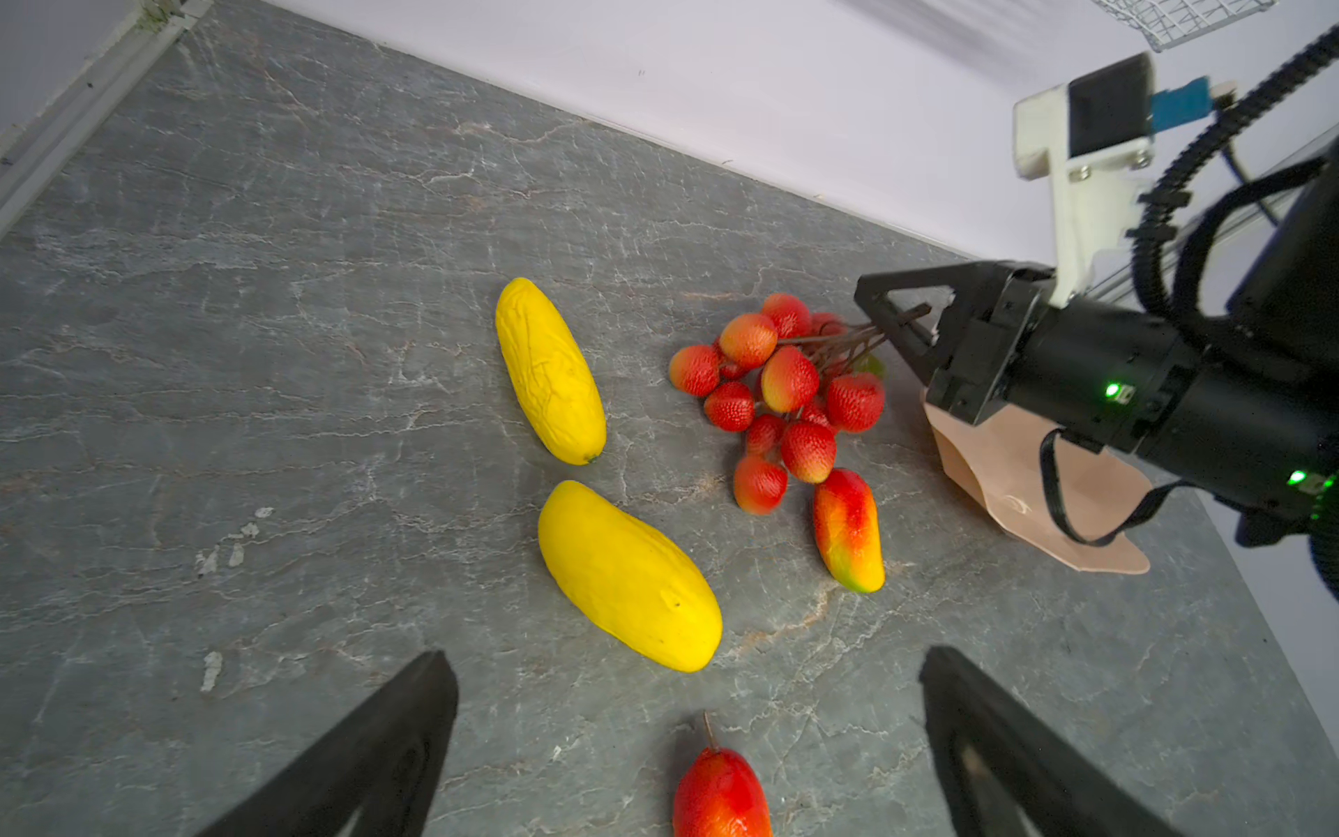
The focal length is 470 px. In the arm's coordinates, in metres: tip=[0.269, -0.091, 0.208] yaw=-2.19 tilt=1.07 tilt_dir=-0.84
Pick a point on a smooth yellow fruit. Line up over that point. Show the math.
Smooth yellow fruit: at (621, 568)
Spot straight below the gripper: (534, 712)
Gap right in the image ≈ 0.030 m
Gap up in the image ≈ 0.061 m
Image right, in the arm's axes = (cos(yaw), sin(yaw)) = (cos(-2.19), sin(-2.19)) = (-0.580, -0.814)
Image up, in the arm's axes = (-sin(yaw), cos(yaw)) = (0.814, -0.580)
Move = gap right × image right + gap up × image up = 0.030 × (-0.580, -0.814) + 0.061 × (0.814, -0.580) = (0.032, -0.060) m
Target = tip + move = (0.269, -0.091) + (0.032, -0.060) = (0.301, -0.151) m
Distance to move = √(0.032² + (-0.060)²) = 0.068 m
Lined up before moving (within 0.02 m)? 0.068 ≥ 0.02, so no
